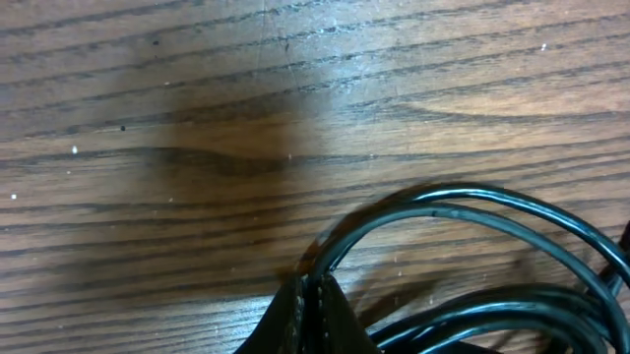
How far are the surface at 439,264 and the surface at 588,226 from each other (m)? A rough figure will do.
Answer:
0.05 meters
More than 0.2 meters between the camera and the surface at 606,39? True or false?
Answer:
false
what depth is the surface at 223,240 at
Use m. A rough figure will do.
Answer:
0.09 meters
Which one is closer up, the surface at 588,226 or the surface at 355,89?
Answer:
the surface at 355,89
